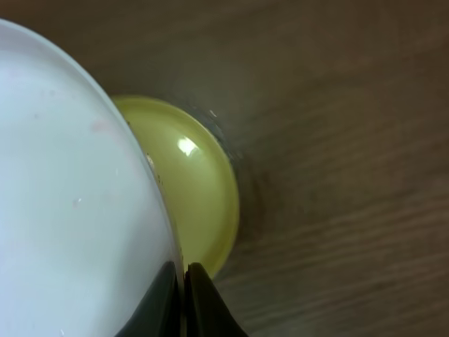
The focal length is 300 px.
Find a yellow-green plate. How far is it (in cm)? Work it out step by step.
Location: (198, 187)
Edge pixels: (157, 100), (226, 257)
Apparent span = sqrt((226 - 157)^2 + (257 - 100)^2) = 171 px
True span: about 15.1 cm
Distance = focal length * true span / apparent span = 300 * 15.1 / 171 = 26.5 cm
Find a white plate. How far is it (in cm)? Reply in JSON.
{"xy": [16, 187], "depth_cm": 11.3}
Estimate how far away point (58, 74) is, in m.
0.11
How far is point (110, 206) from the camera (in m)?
0.10
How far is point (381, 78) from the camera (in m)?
0.27
